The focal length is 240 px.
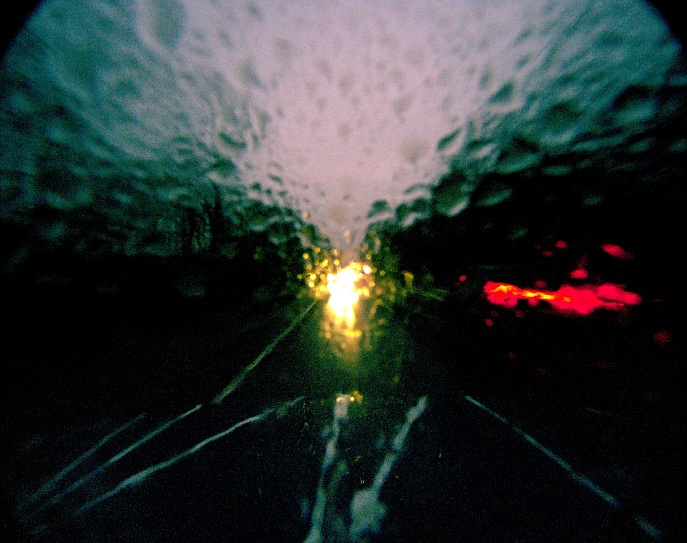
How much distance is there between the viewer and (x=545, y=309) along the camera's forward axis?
10.9ft

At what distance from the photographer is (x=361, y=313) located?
968 centimetres

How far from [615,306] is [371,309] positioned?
330 inches

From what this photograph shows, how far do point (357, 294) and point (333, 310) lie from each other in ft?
24.8

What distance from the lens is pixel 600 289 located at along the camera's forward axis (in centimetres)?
277

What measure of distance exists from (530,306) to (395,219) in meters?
61.0

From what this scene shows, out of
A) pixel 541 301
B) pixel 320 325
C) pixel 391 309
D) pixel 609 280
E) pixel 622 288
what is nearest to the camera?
pixel 622 288

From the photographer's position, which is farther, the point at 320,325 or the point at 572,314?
the point at 320,325

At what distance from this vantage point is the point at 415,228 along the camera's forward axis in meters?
53.0

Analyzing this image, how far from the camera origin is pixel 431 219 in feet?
158

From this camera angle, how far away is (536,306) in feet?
11.2

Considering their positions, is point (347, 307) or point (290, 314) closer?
point (290, 314)

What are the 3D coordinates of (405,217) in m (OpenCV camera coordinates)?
(11.63, -10.73, 45.95)

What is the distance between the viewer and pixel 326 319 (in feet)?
28.6

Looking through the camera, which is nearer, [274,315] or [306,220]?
[274,315]

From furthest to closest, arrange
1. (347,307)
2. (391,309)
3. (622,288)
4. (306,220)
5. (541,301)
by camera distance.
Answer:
(306,220)
(347,307)
(391,309)
(541,301)
(622,288)

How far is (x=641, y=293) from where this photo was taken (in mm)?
2359

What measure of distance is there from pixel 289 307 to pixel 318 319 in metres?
4.83

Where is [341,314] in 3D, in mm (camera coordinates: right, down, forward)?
(-141, 1615, 9662)

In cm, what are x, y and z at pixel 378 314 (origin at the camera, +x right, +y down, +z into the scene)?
(132, 157, 953)

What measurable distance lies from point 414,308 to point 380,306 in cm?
154

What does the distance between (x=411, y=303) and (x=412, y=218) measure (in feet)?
139

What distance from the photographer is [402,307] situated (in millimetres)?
11189
